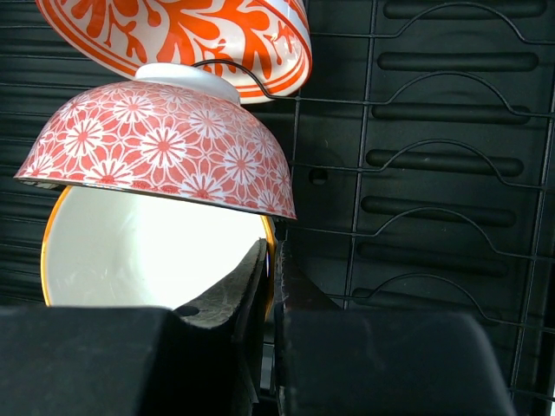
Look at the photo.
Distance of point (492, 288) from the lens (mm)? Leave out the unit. 200
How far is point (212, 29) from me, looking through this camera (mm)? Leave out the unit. 194
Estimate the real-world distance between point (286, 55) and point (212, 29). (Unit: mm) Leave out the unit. 52
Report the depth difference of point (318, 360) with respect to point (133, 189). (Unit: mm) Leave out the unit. -68
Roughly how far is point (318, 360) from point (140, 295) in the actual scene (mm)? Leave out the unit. 168
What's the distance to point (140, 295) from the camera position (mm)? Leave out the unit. 177
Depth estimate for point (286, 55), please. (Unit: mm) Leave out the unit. 174
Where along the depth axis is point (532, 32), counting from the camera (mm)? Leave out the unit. 186
